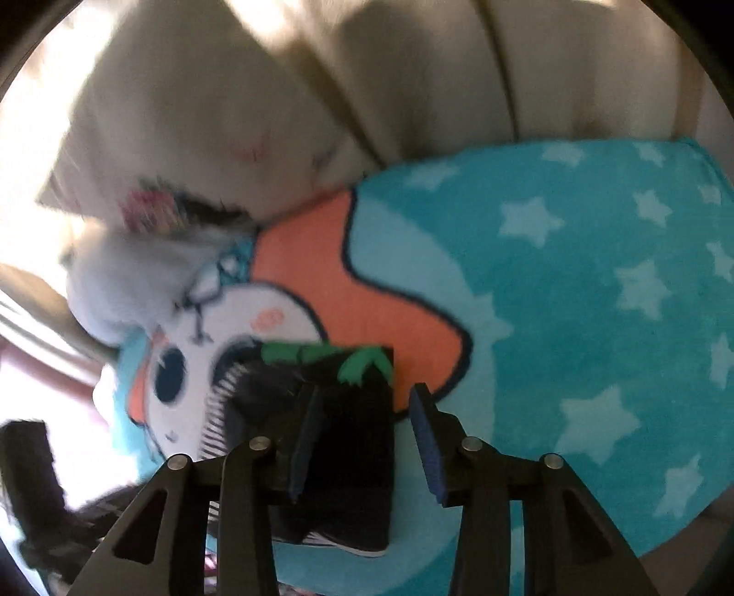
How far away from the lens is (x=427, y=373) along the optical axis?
0.613ft

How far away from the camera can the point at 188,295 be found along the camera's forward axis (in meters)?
0.355

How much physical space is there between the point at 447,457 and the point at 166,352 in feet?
1.338

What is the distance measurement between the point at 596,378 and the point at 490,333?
0.084 meters

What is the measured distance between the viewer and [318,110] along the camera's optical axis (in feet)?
0.665

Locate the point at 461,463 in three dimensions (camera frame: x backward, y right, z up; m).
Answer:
(-0.072, 0.029, -0.045)

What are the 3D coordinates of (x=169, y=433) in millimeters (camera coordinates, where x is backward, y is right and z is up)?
(-269, -246, -153)

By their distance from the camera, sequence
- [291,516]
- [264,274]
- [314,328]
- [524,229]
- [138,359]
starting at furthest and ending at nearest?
[138,359]
[264,274]
[314,328]
[524,229]
[291,516]

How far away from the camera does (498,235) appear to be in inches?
7.99

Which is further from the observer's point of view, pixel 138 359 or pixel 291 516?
pixel 138 359

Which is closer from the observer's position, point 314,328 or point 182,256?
point 314,328

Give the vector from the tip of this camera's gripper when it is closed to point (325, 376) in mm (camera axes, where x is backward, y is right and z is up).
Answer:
(-42, -25, -3)

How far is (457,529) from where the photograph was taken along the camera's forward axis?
0.134 metres

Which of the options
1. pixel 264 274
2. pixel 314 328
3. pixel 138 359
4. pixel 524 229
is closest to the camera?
pixel 524 229

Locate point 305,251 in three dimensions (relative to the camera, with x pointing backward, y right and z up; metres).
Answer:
(-0.278, -0.061, 0.063)

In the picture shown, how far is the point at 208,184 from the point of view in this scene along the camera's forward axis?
0.675 ft

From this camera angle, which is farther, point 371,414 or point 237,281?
point 237,281

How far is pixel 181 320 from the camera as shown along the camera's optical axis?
0.343 metres

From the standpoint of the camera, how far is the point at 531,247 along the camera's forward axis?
0.616ft

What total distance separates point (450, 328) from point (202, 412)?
0.880ft

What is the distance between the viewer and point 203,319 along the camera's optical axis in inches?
12.45

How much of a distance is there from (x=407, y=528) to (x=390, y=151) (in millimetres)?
350

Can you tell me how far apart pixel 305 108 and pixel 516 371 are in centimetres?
26.1

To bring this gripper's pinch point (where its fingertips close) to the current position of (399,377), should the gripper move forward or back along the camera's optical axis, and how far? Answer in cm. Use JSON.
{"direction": "forward", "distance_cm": 6.5}

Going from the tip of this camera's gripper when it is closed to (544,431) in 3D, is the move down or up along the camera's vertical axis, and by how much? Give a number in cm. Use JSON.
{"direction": "down", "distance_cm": 3.7}

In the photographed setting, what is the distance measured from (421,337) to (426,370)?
2.4 cm

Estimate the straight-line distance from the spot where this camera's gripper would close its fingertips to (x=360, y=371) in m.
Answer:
0.045
